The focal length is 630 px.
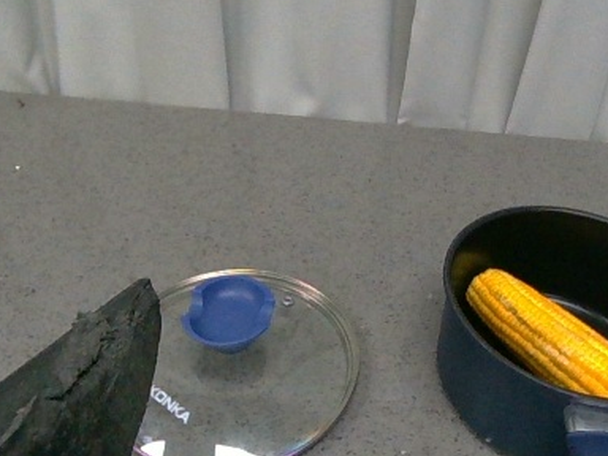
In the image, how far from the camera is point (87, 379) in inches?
3.15

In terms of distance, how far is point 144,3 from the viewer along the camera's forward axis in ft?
2.229

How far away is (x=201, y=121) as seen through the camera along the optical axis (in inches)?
28.38

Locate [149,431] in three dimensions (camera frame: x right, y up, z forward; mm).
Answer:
(-93, -124, 402)

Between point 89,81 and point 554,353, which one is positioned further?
point 89,81

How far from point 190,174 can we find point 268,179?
0.252 feet

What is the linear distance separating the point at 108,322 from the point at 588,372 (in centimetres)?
33.5

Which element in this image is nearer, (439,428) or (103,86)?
(439,428)

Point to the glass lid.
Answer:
(246, 372)

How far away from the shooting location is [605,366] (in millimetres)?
354

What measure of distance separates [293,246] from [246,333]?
0.515ft

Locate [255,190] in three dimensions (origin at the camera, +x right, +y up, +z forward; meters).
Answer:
(-0.045, 0.036, 0.613)

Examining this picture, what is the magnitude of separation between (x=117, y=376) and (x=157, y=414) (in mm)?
346

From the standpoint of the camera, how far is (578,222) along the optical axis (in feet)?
1.435

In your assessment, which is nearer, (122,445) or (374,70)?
(122,445)

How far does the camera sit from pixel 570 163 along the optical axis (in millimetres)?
664

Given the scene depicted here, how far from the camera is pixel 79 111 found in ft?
2.415

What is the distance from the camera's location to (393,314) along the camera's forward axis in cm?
48.5
